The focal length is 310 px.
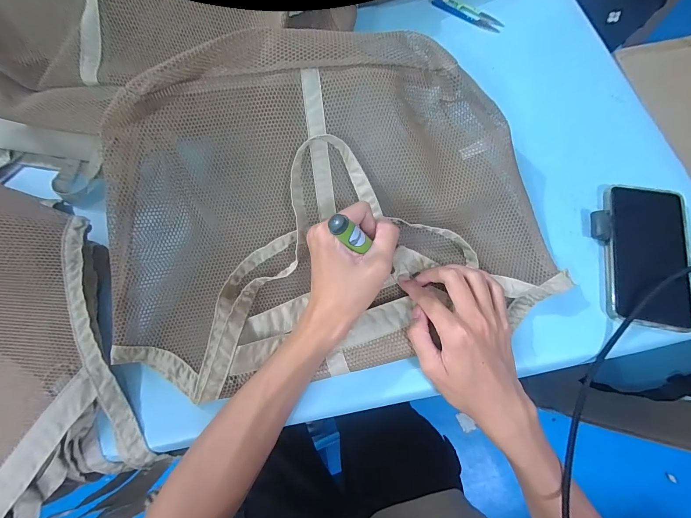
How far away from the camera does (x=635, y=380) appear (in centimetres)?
52.0

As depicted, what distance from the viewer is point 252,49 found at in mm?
330

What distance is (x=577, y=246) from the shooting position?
37.6 cm

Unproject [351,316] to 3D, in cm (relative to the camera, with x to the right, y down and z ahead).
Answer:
(0.5, 5.4, 29.1)

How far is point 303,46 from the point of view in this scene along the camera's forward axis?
0.34 m

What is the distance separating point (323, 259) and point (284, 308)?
0.09 metres

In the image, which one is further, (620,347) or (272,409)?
(620,347)

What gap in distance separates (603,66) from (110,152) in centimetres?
64.6

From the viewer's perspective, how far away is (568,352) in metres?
0.34

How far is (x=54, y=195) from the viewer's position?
0.43 m

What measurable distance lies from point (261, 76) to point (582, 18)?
502 millimetres

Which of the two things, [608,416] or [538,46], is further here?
[608,416]

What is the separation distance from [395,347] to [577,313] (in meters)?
0.21

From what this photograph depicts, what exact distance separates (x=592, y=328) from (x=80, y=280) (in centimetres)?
56.3

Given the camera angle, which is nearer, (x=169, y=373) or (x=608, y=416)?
(x=169, y=373)

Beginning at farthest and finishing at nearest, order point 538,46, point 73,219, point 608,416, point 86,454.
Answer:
point 608,416 → point 538,46 → point 73,219 → point 86,454

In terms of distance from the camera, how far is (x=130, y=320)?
0.33 metres

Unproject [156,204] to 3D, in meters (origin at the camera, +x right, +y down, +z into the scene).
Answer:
(-0.209, -0.060, 0.342)

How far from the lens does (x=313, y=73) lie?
342 millimetres

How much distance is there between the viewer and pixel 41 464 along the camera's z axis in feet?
0.95

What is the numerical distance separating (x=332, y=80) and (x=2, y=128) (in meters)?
0.48

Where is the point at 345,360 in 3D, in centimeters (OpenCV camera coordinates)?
(0.0, 10.6, 32.2)

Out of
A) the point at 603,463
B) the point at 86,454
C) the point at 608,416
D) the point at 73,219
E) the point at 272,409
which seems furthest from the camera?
the point at 603,463
